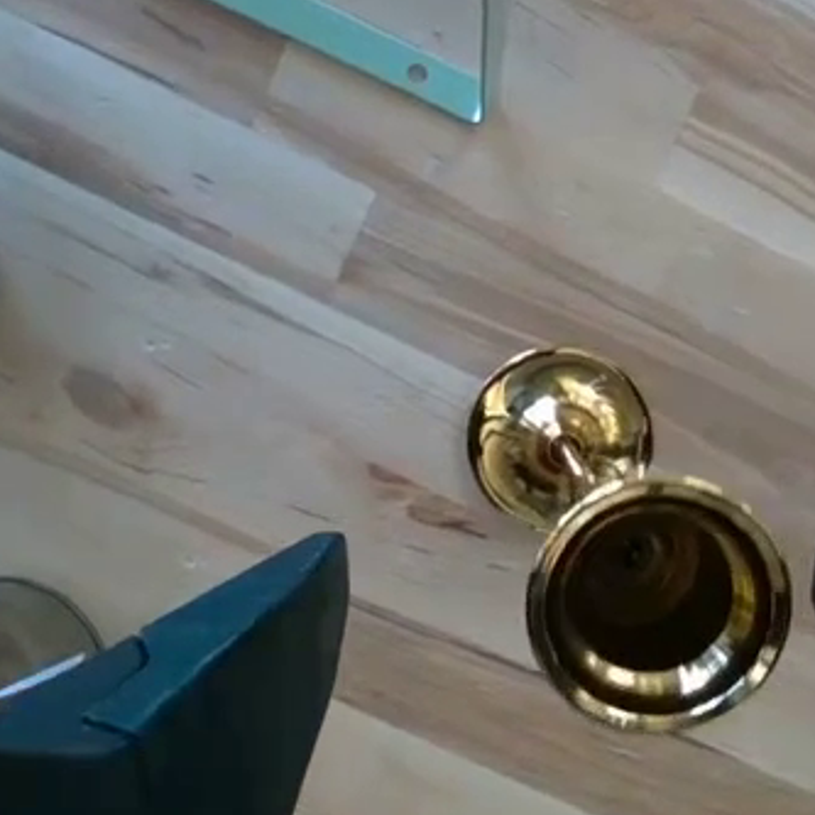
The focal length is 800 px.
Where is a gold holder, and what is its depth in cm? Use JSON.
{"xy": [654, 595], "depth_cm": 10.6}
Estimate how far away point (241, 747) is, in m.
0.073
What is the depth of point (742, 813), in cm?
30.7
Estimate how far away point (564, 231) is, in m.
0.283
